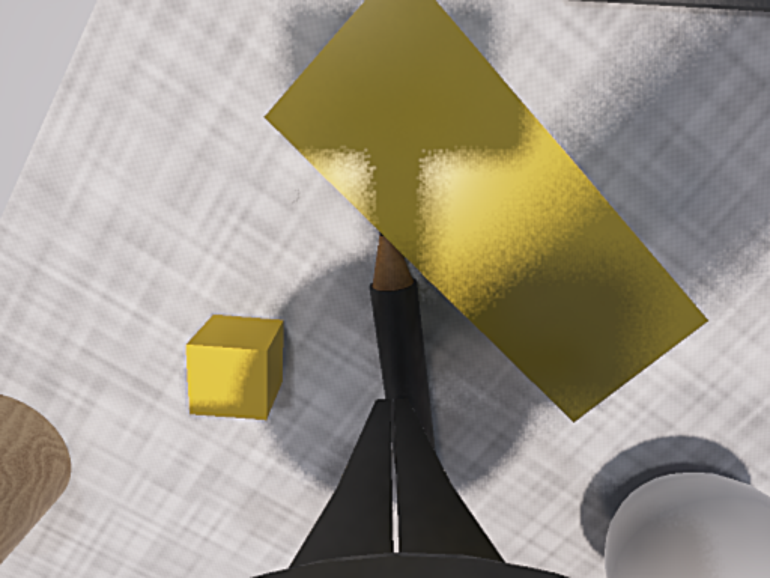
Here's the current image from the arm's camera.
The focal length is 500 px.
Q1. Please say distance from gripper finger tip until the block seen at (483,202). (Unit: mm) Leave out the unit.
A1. 67

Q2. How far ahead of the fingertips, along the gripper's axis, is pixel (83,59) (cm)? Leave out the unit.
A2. 2.1

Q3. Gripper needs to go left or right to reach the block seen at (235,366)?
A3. left

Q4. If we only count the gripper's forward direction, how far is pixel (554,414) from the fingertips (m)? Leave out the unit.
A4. 0.017

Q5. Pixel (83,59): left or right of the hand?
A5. left

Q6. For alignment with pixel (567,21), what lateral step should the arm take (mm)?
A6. right: 43

